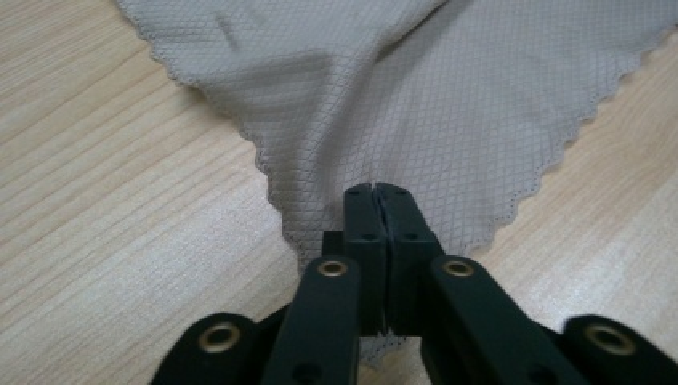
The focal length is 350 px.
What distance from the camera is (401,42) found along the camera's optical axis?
0.468ft

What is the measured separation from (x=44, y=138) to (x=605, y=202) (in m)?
0.197

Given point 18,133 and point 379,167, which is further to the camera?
point 18,133

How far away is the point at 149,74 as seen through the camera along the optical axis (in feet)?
0.450

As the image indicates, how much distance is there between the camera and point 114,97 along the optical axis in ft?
0.437

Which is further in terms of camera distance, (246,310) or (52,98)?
(52,98)

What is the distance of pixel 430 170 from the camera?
10.3cm

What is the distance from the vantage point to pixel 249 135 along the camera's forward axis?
0.403ft

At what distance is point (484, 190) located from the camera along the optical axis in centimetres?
9.9

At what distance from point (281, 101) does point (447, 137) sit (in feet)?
0.179

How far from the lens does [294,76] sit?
0.113 meters

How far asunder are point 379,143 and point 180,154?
70 mm

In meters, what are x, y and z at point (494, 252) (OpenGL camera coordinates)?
(0.048, -0.018, -0.107)

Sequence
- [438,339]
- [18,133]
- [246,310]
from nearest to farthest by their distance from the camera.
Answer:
[438,339], [246,310], [18,133]

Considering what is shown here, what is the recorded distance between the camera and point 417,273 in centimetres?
7.6

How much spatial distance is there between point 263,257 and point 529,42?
0.135m

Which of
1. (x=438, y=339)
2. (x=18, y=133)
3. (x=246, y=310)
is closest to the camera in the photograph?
(x=438, y=339)

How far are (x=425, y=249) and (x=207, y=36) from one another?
0.127 meters

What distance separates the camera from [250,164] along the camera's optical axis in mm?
121

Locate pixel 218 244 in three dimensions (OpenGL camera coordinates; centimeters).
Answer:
(-3.8, -1.6, -11.0)

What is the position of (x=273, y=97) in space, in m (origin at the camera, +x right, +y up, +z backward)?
(-0.021, 0.031, -0.112)

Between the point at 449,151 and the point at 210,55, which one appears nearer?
the point at 449,151

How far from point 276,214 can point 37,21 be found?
144mm
